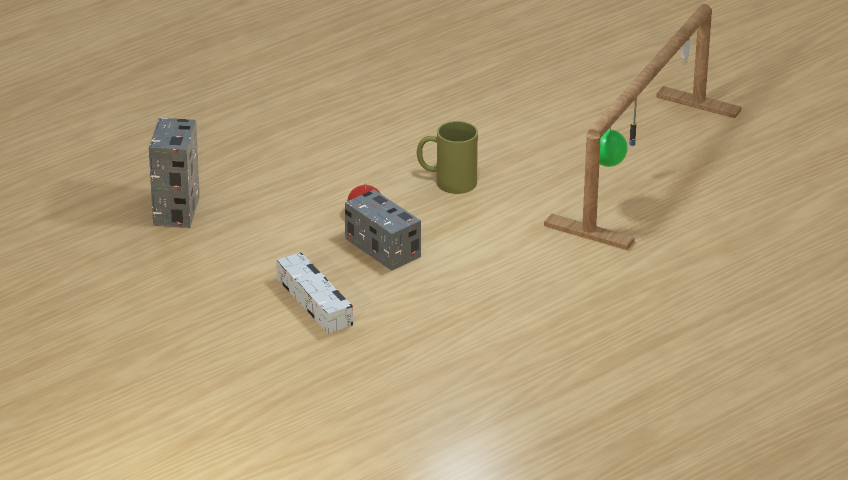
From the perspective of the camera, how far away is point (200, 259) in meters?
4.830

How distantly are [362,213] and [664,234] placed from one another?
1.757 ft

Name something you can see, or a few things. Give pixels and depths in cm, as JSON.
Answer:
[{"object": "box", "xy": [314, 292], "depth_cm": 467.9}]

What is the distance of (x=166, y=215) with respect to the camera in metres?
4.900

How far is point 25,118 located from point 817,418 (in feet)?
5.366

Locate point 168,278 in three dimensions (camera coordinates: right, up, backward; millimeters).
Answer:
(-436, -66, -4782)

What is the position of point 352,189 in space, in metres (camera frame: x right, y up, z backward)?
(-0.126, 0.089, -4.927)

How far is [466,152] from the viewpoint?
4.961 meters

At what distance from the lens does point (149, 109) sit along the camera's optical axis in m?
5.238

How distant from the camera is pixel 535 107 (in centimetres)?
525.3

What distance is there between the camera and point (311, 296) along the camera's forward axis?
467.0cm

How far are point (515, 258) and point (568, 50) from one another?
0.722 metres

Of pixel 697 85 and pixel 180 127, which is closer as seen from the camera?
pixel 180 127

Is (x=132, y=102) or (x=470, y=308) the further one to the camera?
(x=132, y=102)

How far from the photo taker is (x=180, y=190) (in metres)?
4.867

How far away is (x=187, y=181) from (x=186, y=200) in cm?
4.0

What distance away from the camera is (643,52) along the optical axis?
5424mm
